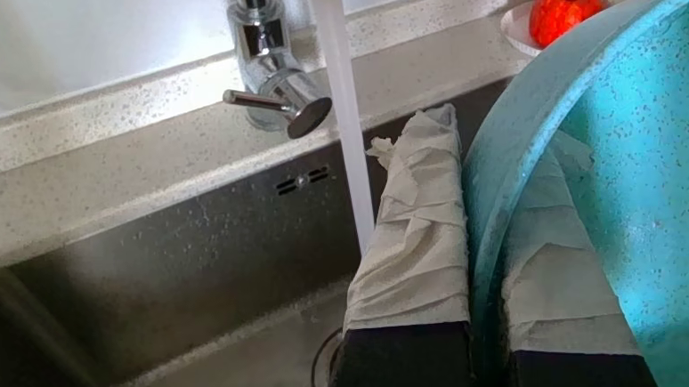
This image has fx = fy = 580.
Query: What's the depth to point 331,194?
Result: 55.8 centimetres from the camera.
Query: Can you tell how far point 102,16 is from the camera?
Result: Maybe 46.7 centimetres.
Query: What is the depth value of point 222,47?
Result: Estimated at 52.9 centimetres.
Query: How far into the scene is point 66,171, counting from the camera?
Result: Roughly 50.3 centimetres.
